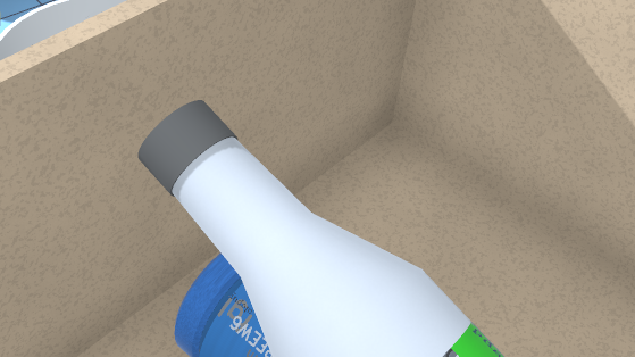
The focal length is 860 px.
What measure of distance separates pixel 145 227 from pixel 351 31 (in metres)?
0.14

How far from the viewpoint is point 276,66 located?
15.59 inches

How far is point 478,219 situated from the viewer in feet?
1.57

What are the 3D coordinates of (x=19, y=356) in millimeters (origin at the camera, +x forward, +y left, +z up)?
(365, 126, -75)

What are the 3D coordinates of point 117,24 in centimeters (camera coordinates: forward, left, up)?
(30.3, 7.0, 5.4)

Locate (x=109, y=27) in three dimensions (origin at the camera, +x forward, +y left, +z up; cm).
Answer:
(30.2, 7.3, 5.3)

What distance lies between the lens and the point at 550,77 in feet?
1.42

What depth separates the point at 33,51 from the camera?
0.29m

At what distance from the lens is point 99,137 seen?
0.33 meters

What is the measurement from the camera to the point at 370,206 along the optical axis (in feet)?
1.58

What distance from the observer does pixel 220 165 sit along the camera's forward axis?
0.917ft

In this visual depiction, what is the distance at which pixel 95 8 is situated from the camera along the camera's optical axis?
0.53 m

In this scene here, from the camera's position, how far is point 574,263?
1.519 feet
